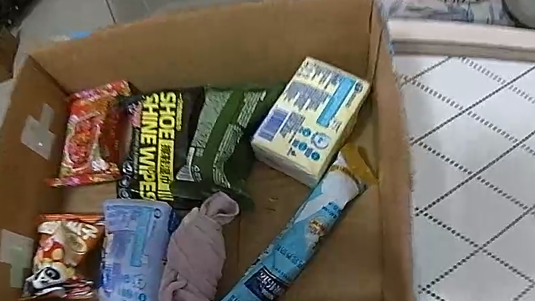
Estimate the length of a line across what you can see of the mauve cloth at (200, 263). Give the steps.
True span ≈ 4.6 cm
Endpoints: (166, 256), (222, 268)
Apparent span = √((222 − 166)² + (268 − 256)²) = 57 px
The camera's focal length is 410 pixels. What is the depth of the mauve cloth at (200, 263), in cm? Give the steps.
Depth = focal length × true span ÷ apparent span = 410 × 4.6 ÷ 57 = 33.1 cm
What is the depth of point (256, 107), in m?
0.351
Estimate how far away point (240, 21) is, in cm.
31.9
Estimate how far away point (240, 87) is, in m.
0.396
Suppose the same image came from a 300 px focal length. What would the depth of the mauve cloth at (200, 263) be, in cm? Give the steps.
Depth = focal length × true span ÷ apparent span = 300 × 4.6 ÷ 57 = 24.2 cm
